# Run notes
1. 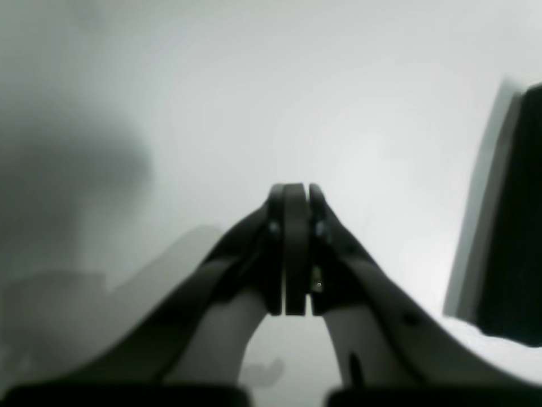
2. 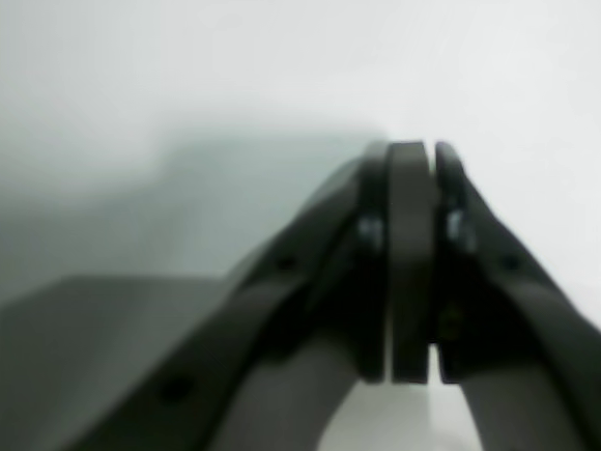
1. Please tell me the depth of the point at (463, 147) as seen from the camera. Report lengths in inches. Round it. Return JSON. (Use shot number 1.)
{"value_in": 8}
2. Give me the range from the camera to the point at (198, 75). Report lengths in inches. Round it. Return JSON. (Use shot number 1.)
{"value_in": 8}
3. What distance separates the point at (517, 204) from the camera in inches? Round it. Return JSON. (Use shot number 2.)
{"value_in": 5}
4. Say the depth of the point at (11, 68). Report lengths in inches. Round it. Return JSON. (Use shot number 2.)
{"value_in": 5}
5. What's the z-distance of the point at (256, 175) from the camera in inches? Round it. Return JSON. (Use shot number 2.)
{"value_in": 5}
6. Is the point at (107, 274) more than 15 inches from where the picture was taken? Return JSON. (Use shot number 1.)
{"value": false}
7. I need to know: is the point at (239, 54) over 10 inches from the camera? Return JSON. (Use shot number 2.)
{"value": false}
